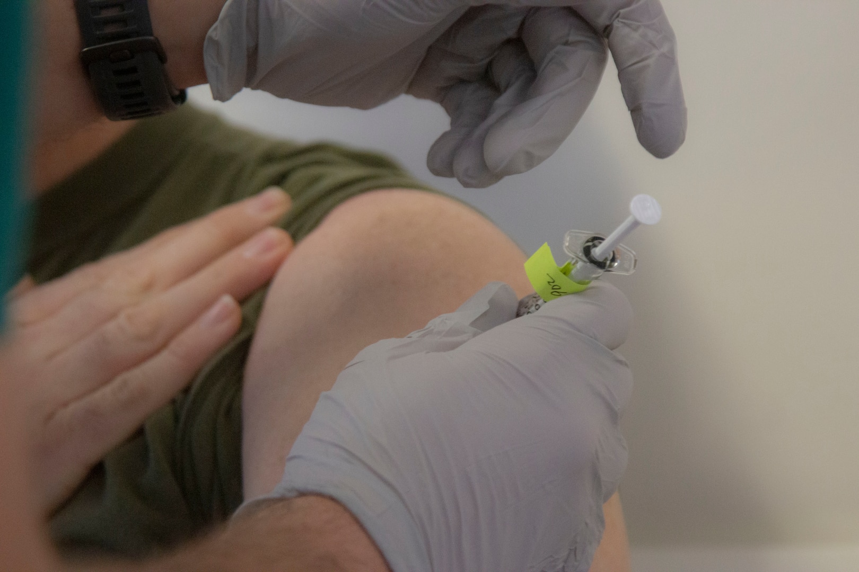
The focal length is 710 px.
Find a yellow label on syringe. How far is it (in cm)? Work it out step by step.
Pixel: (551, 275)
Edge pixels: (528, 258), (573, 293)
Apparent size = √((573 - 528)² + (293 - 258)²) = 57 px
Real size ≈ 1.8 cm
Distance = focal length × real size / apparent size = 710 × 1.8 / 57 = 22.4 cm
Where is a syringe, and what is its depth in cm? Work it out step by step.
Pixel: (587, 258)
Edge pixels: (516, 313), (660, 208)
Apparent size = √((660 - 516)² + (313 - 208)²) = 178 px
Real size ≈ 5.2 cm
Distance = focal length × real size / apparent size = 710 × 5.2 / 178 = 20.7 cm
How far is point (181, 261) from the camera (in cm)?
31.4
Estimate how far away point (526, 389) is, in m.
0.206
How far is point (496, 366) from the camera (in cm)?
20.7
